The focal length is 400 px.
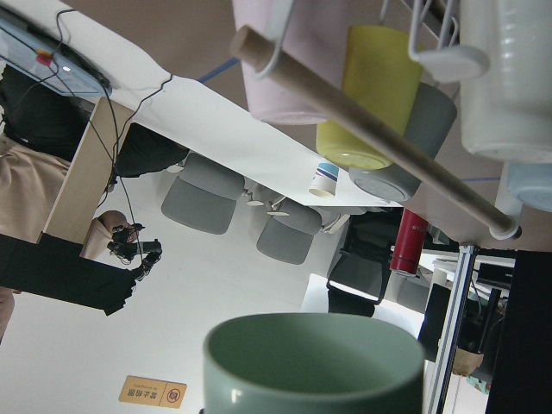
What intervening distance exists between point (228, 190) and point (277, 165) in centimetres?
135.9

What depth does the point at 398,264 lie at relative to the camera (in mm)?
980

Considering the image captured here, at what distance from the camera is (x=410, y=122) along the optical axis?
0.323 m

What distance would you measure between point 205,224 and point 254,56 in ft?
7.741

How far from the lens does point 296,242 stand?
114.24 inches

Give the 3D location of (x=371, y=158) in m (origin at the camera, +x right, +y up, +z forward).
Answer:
(0.068, 0.036, 0.286)

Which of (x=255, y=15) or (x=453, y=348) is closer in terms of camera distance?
(x=255, y=15)

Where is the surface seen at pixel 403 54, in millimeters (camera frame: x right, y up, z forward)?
(85, 104, 268)

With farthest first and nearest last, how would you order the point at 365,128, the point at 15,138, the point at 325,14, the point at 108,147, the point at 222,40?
the point at 15,138
the point at 108,147
the point at 222,40
the point at 325,14
the point at 365,128

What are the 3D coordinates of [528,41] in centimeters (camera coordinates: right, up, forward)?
(12.0, 8.0, 19.0)

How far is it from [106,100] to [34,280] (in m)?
0.503

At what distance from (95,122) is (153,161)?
1.171ft

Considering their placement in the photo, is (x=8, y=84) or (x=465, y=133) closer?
(x=465, y=133)

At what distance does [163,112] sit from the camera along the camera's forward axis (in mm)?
1085

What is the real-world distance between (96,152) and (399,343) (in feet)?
3.602

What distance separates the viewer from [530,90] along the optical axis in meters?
0.195

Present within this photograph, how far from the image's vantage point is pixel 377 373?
0.544 ft

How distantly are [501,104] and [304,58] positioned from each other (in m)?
0.108

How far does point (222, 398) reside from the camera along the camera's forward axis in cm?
13.2

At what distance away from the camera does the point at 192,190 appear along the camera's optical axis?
2.482m

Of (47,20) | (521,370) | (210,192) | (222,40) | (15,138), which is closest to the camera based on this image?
(222,40)

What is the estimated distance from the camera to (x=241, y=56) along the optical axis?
0.170 meters

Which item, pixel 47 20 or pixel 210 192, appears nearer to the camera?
pixel 47 20
